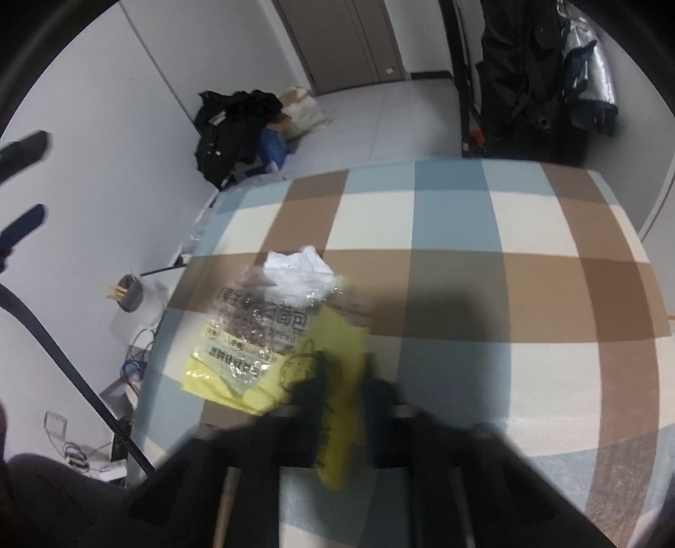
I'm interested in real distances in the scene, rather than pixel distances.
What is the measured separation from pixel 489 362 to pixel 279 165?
1.27m

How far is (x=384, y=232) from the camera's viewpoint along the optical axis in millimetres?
181

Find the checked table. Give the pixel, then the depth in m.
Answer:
(464, 235), 0.160 m

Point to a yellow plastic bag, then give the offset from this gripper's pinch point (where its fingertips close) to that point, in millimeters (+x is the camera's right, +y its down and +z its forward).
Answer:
(337, 379), offset (-4, 4, -12)

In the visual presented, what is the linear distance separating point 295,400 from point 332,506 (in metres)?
0.07

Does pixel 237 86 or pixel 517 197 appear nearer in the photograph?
pixel 517 197

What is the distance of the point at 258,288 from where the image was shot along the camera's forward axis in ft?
0.50

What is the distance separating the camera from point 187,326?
19.3 cm

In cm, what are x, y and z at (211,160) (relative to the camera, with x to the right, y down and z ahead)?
(-48.9, -48.5, 77.7)

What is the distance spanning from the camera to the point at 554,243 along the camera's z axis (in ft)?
0.44

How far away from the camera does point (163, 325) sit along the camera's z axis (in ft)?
0.67

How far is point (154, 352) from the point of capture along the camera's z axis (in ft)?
0.63

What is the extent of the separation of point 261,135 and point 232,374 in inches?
46.10

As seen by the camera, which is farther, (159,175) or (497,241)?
(159,175)

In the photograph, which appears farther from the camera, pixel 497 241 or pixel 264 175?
pixel 264 175

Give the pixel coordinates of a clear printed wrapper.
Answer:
(258, 321)

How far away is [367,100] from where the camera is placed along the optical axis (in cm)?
143.2

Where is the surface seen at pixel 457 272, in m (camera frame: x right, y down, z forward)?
(0.069, -0.012, 0.148)

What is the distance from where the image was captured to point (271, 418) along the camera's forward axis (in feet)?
0.25

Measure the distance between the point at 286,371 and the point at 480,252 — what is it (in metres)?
0.14
